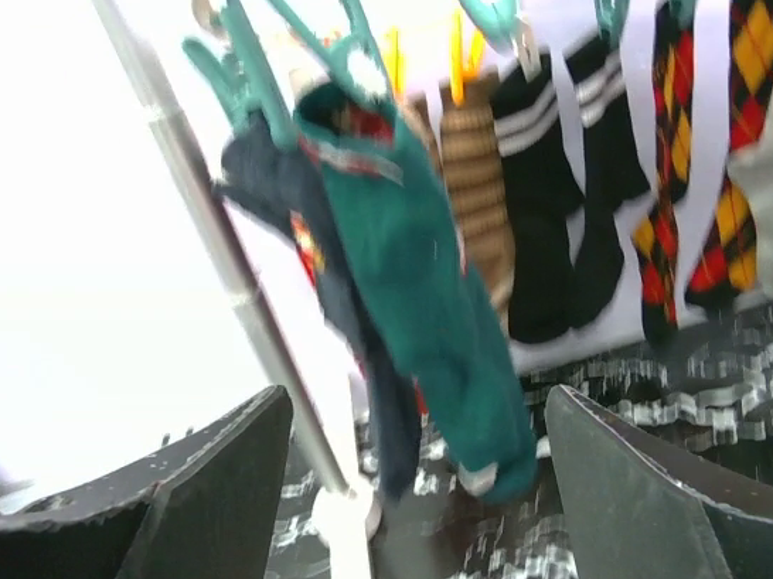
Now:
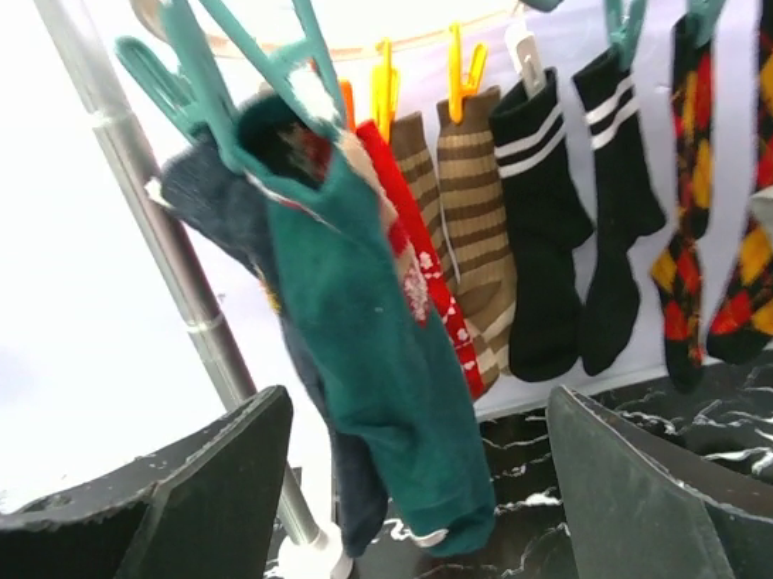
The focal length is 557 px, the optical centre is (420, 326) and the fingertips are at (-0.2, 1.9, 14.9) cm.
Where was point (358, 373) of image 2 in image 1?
[417, 313]
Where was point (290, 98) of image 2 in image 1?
[347, 76]
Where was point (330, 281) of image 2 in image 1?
[392, 230]
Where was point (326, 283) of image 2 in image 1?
[387, 232]
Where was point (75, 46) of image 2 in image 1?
[132, 46]
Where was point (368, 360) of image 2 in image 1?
[426, 301]
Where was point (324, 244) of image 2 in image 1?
[384, 199]
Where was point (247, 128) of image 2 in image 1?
[308, 102]
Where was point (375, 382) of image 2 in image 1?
[432, 322]
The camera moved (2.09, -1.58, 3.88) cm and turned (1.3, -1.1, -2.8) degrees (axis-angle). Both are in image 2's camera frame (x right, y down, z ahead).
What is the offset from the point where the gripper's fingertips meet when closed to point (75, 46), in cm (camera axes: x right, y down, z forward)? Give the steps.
Same point in image 1: (132, 46)
Lens distortion: small
Corrected for the turn = (132, 46) rotated by (-1.3, 1.1, 2.8) degrees = (162, 51)
Disparity in x = 162 - 75 = 87 px
Pixels from centre = 162 - 420 = -258 px
Depth = (focal length · move right - pixels from centre · move ahead) / disparity = (557 · 2.09 - (-258) · 3.88) / 87 = (1164.13 - (-1001.04)) / 87 = 2165.17 / 87 = 24.9 cm
Right of the camera ≈ -15.7 cm
Down from the camera ≈ -12.8 cm
From the fingertips = (right, down, depth) - fingertips = (-15.7, -12.8, 24.9) - (-0.2, 1.9, 14.9) = (-15.5, -14.7, 10.0) cm
Is that point where the fingertips would close? no
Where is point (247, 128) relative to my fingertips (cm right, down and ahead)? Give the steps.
Same point in image 1: (308, 102)
Lens distortion: small
Corrected for the turn = (308, 102) rotated by (-1.3, 1.1, 2.8) degrees = (331, 112)
Disparity in x = 331 - 247 = 84 px
Pixels from centre = 331 - 420 = -89 px
Depth = (focal length · move right - pixels from centre · move ahead) / disparity = (557 · 2.09 - (-89) · 3.88) / 84 = (1164.13 - (-345.32)) / 84 = 1509.45 / 84 = 18.0 cm
Right of the camera = (x - centre x) · depth / focal length = (247 - 420) · 18.0 / 557 = -5.6 cm
Down from the camera = (y - centre y) · depth / focal length = (128 - 326) · 18.0 / 557 = -6.4 cm
From the fingertips = (right, down, depth) - fingertips = (-5.6, -6.4, 18.0) - (-0.2, 1.9, 14.9) = (-5.4, -8.3, 3.1) cm
Is that point where the fingertips would close? no
